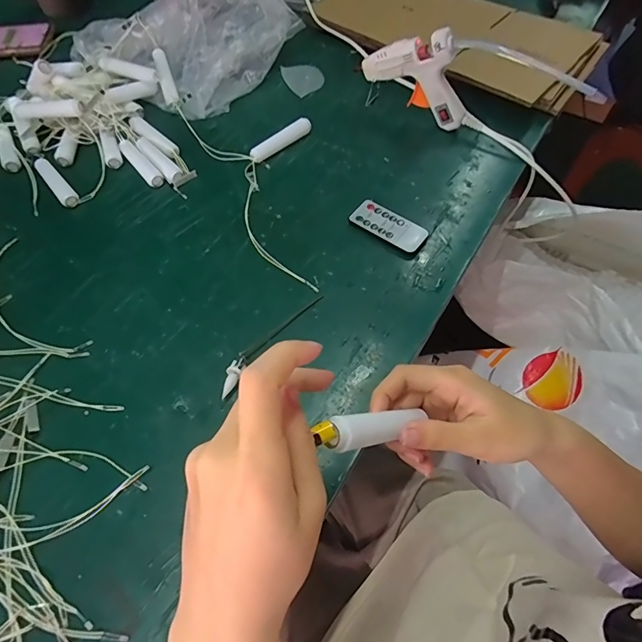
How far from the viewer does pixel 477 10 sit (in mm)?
661

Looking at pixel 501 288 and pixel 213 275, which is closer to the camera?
pixel 213 275

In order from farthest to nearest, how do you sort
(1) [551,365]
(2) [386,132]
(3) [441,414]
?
1. (1) [551,365]
2. (2) [386,132]
3. (3) [441,414]

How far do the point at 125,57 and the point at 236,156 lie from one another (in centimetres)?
25.1

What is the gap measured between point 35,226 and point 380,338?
41.6 cm

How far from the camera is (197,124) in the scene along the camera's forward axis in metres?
0.569

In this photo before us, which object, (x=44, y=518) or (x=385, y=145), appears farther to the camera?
(x=385, y=145)

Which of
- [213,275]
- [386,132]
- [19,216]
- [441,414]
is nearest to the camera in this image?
[441,414]

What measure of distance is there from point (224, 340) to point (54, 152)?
0.364 metres

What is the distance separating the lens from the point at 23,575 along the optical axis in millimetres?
308

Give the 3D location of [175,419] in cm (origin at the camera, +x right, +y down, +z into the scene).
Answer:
(-12.7, 8.5, 36.5)

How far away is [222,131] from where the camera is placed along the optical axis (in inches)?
22.35

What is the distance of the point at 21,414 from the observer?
0.367m

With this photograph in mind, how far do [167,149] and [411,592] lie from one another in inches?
23.74

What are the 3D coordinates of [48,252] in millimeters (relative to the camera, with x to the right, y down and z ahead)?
(-304, -76, 468)

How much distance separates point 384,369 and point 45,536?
30.2 cm

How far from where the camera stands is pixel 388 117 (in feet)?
1.912

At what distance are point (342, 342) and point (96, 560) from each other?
26.0 centimetres

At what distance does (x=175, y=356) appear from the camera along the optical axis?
398 mm

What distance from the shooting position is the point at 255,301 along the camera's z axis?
424 millimetres

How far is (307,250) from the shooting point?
457 millimetres

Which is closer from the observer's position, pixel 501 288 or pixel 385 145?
pixel 385 145

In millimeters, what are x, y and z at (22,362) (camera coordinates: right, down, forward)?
(-282, 39, 397)
